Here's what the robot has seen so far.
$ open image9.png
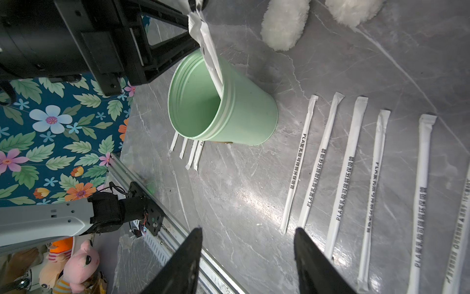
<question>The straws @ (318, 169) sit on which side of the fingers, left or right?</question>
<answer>The answer is right.</answer>
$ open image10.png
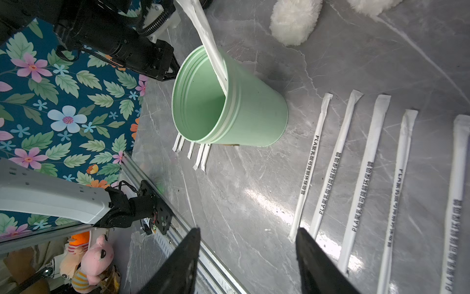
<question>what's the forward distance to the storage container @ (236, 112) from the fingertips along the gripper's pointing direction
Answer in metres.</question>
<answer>The storage container @ (236, 112) is 0.112 m ahead.</answer>
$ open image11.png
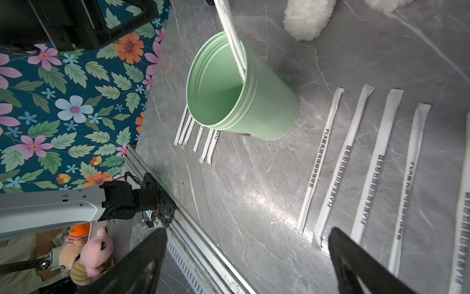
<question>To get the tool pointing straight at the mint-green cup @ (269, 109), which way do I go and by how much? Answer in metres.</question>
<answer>Translate 0.034 m to the right and 0.028 m up.</answer>
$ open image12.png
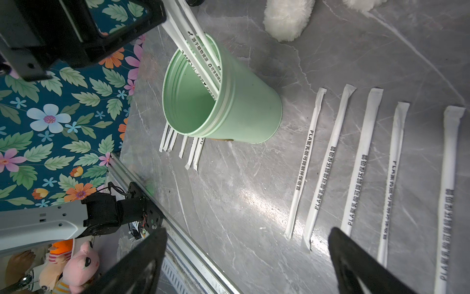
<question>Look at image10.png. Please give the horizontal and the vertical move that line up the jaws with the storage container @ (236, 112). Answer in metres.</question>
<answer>Correction is 0.008 m to the left and 0.036 m up.</answer>
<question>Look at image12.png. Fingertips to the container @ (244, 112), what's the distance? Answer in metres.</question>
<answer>That's about 0.134 m.</answer>
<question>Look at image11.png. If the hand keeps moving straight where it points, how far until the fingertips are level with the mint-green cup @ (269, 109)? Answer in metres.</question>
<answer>0.150 m more.</answer>
